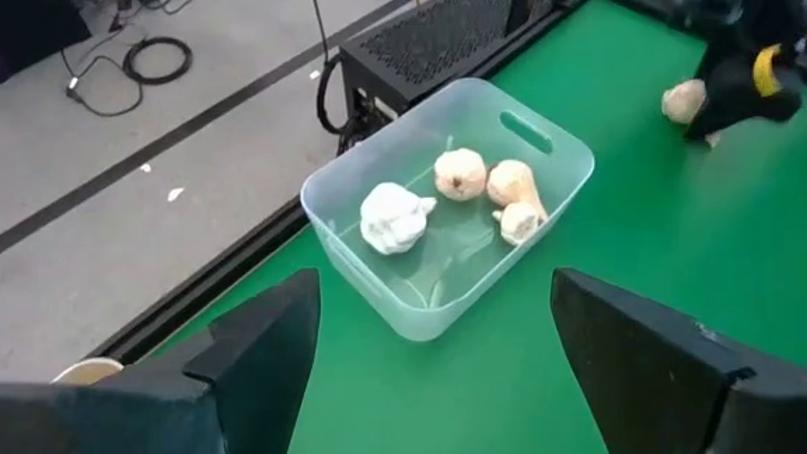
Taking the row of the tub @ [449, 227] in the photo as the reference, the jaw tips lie below it.
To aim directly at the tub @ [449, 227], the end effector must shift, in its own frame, down.
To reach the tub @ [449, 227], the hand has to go right.
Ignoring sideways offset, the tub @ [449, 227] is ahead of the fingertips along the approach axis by 11.2 inches.
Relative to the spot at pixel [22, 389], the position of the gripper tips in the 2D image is higher.
